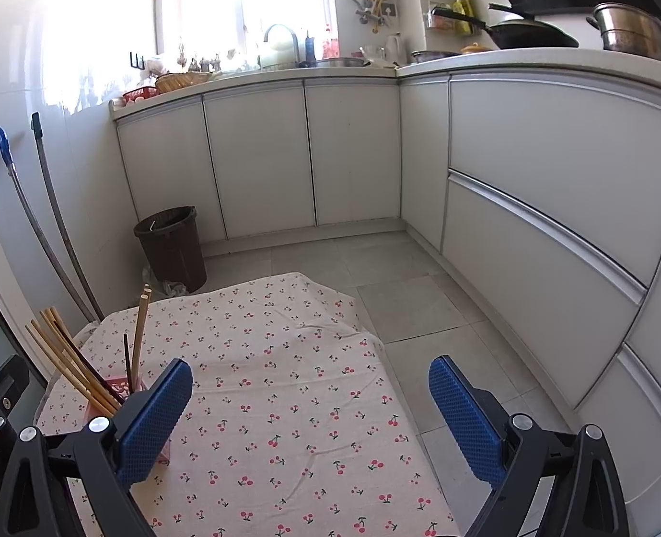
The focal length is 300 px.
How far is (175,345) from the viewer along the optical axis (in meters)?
0.450

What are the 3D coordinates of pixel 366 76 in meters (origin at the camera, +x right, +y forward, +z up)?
(0.161, 1.022, 0.786)

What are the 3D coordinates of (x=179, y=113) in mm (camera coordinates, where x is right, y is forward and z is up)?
(-584, 945, 625)

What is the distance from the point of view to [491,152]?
65.9 cm

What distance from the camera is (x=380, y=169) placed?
4.049ft

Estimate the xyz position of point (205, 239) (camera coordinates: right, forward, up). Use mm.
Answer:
(-556, 1240, 133)

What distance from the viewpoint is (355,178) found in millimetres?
1237

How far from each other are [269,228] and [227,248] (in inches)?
8.46

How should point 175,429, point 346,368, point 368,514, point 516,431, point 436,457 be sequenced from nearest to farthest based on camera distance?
point 516,431 → point 368,514 → point 175,429 → point 346,368 → point 436,457

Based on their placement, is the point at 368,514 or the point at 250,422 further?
the point at 250,422

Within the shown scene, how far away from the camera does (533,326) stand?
1.964 feet

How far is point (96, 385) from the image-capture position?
249 millimetres

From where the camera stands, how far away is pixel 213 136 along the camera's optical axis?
3.369ft

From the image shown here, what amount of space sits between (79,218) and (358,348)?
92.4 centimetres

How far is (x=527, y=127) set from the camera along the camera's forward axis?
0.502 meters

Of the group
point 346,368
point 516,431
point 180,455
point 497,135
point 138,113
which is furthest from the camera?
point 138,113

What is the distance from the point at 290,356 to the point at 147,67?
1718 mm

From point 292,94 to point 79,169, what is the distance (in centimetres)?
83.5

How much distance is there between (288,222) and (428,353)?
822mm

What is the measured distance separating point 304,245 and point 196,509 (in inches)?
46.63

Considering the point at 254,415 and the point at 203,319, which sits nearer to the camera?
the point at 254,415

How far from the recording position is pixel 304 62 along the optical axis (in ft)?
4.058
